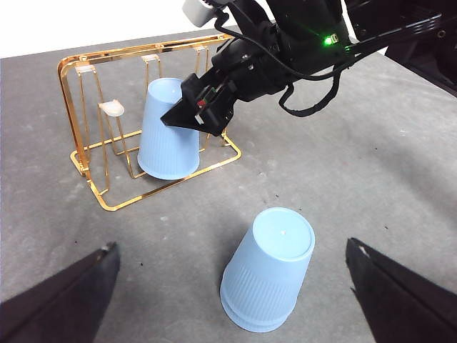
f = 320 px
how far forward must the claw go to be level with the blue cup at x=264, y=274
13.2 cm

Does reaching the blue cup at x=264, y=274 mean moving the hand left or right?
right

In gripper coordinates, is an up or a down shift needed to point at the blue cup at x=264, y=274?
down

